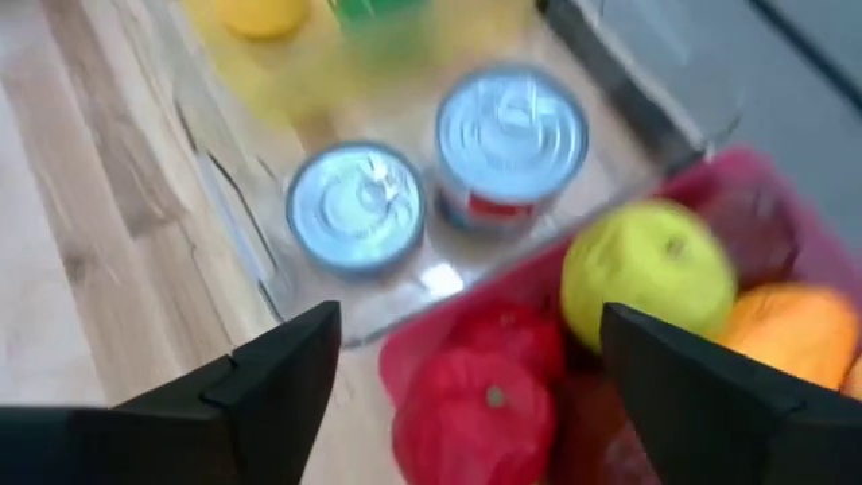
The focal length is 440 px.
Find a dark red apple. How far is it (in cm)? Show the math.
Location: (746, 214)
Endpoints: (727, 185), (782, 279)
Apparent size = √((782 − 727)² + (279 − 185)²) = 109 px
True size ≈ 5.7 cm
Depth = focal length × true size / apparent size = 440 × 5.7 / 109 = 23.0 cm
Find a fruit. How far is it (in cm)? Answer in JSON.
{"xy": [648, 263], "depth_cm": 18.8}
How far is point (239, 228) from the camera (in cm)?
29.9
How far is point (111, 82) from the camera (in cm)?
33.1
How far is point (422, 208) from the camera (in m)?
0.273
